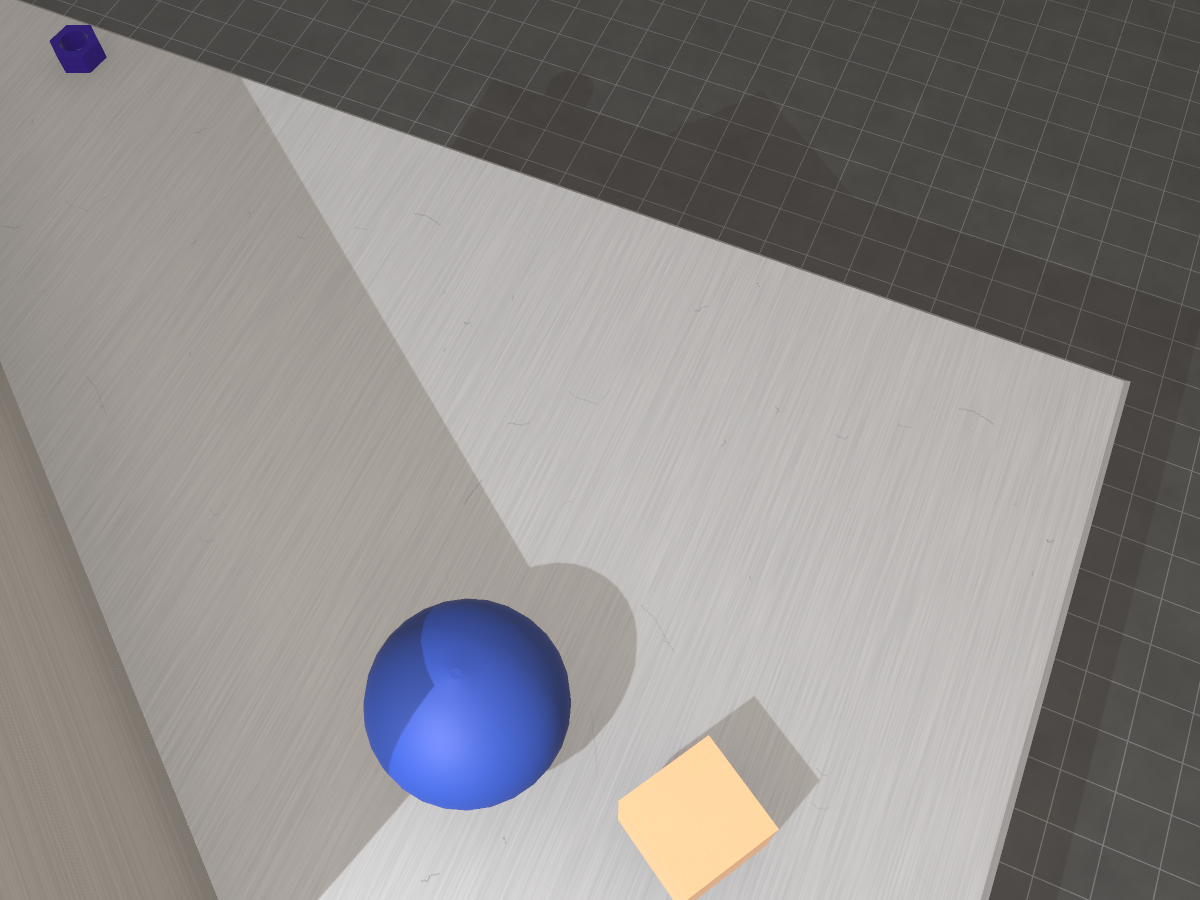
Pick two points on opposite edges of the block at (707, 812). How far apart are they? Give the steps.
Physical size ≈ 2.5 cm
Edge pixels: (645, 859), (745, 785)
Apparent size = √((745 − 645)² + (859 − 785)²) = 124 px
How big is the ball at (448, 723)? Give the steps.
Physical size ≈ 4.1 cm
Edge pixels: (393, 779), (541, 630)
Apparent size = √((541 − 393)² + (779 − 630)²) = 210 px
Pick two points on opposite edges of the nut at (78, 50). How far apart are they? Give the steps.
Physical size ≈ 1.6 cm
Edge pixels: (66, 25), (89, 72)
Apparent size = √((89 − 66)² + (72 − 25)²) = 52 px
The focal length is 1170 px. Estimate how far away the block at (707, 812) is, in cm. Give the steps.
Distance = focal length × physical size ÷ apparent size = 1170 × 2.5 ÷ 124 = 23.6 cm
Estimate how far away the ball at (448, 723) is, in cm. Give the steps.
Distance = focal length × physical size ÷ apparent size = 1170 × 4.1 ÷ 210 = 22.8 cm
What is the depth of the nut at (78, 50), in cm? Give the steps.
Distance = focal length × physical size ÷ apparent size = 1170 × 1.6 ÷ 52 = 36.0 cm
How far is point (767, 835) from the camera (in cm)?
23.0
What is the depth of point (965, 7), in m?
1.631
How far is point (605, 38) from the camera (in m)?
1.612
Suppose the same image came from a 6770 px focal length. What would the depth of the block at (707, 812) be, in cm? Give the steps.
Distance = focal length × physical size ÷ apparent size = 6770 × 2.5 ÷ 124 = 136.5 cm
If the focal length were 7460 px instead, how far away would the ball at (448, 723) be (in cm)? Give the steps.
Distance = focal length × physical size ÷ apparent size = 7460 × 4.1 ÷ 210 = 145.6 cm
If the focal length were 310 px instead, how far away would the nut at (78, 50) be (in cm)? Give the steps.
Distance = focal length × physical size ÷ apparent size = 310 × 1.6 ÷ 52 = 9.5 cm
